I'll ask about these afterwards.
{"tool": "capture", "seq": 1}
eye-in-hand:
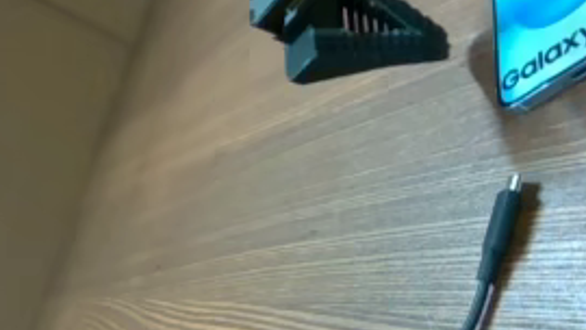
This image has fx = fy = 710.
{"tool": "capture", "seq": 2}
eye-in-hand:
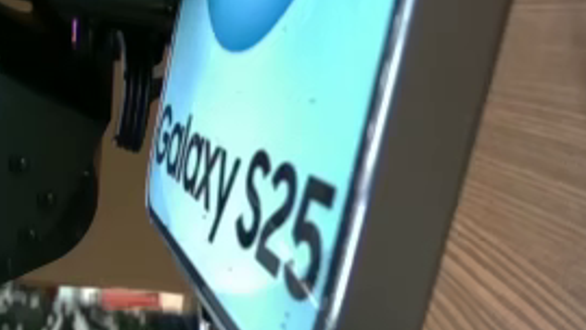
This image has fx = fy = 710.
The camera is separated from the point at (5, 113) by 19 cm.
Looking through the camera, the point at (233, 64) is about 8 cm away.
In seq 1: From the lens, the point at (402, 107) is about 36 cm away.
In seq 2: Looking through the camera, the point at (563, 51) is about 29 cm away.
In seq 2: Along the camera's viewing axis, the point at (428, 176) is 5 cm out.
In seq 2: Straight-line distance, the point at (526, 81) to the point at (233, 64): 26 cm.
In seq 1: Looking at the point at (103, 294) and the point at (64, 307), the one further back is the point at (64, 307).
